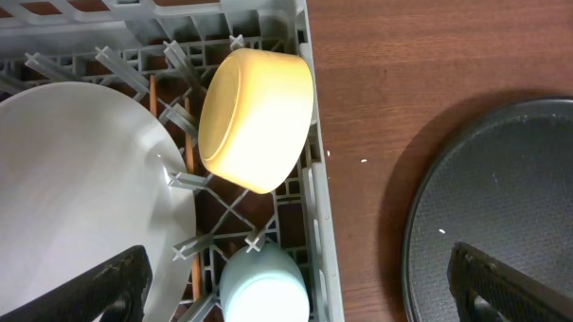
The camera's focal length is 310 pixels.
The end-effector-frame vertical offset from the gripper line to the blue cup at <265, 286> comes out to 9.9cm down.
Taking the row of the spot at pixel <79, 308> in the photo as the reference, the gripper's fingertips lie above it.
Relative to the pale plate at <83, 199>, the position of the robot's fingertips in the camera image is lower.
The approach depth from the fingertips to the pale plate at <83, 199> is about 10.4cm.
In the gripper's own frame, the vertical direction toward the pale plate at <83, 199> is down.
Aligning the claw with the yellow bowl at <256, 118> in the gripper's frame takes 2.9cm left and 0.4cm up.
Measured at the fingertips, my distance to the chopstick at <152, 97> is 28.5cm.
